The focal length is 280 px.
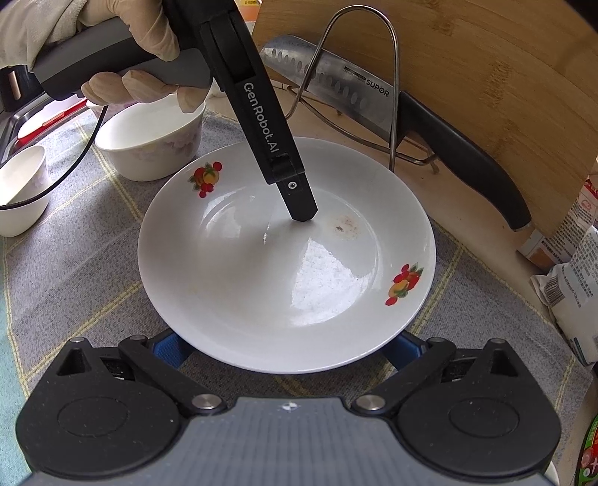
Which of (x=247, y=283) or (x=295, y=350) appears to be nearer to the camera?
(x=295, y=350)

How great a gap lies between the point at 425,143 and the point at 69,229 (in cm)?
30.6

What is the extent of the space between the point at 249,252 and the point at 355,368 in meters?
0.090

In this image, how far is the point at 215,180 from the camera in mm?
182

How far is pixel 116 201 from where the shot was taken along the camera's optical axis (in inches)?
8.46

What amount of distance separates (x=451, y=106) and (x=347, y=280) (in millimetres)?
152

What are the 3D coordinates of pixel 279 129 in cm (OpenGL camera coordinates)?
(-0.4, 5.6, -11.5)

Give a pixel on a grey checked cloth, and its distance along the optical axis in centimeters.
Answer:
(75, 261), 17.6 centimeters

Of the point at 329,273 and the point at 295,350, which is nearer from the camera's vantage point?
the point at 295,350

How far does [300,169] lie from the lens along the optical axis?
0.128m

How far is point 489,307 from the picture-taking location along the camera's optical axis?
0.532ft

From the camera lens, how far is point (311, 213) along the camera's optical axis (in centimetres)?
17.3

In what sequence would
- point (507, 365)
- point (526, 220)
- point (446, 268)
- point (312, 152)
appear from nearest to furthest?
point (507, 365) < point (526, 220) < point (446, 268) < point (312, 152)

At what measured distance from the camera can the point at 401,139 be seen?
192 mm

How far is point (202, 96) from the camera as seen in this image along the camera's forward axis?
0.499 ft

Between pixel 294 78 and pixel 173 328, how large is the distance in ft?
0.822

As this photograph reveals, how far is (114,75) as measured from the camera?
0.388 ft

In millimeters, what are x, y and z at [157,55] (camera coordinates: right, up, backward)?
(-73, 112, -111)
